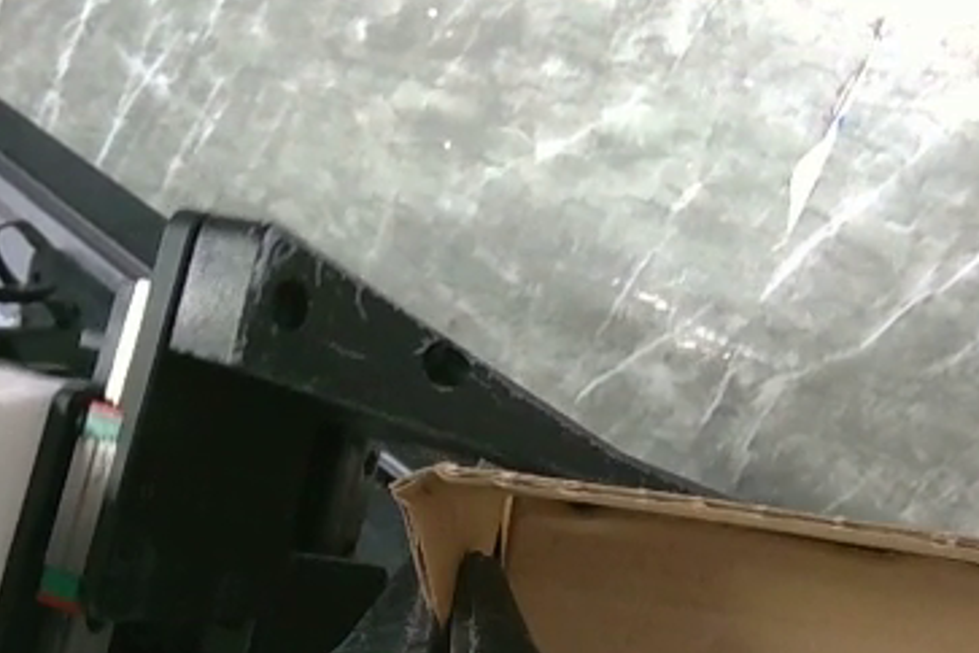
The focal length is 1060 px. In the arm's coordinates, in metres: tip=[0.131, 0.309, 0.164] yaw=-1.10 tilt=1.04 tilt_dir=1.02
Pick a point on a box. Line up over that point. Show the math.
Box: pixel (734, 632)
Going straight down, the gripper lands at: (885, 500)
Offset right in the image ≈ 0.030 m (measured parallel to the ground, though from here the point appears left of the landing spot)
Offset up in the image ≈ -0.007 m
Image right, in the arm's axes = (cos(yaw), sin(yaw)) = (cos(-1.10), sin(-1.10)) = (0.454, -0.891)
Image up, in the arm's axes = (-sin(yaw), cos(yaw)) = (0.891, 0.454)
Move = offset right × image right + offset up × image up = 0.030 × (0.454, -0.891) + (-0.007) × (0.891, 0.454) = (0.007, -0.030) m
Goal = tip + move = (0.131, 0.309) + (0.007, -0.030) = (0.138, 0.279) m
Length of the move = √(0.007² + (-0.030)²) = 0.031 m
Lined up before moving (within 0.02 m)? 0.031 ≥ 0.02, so no
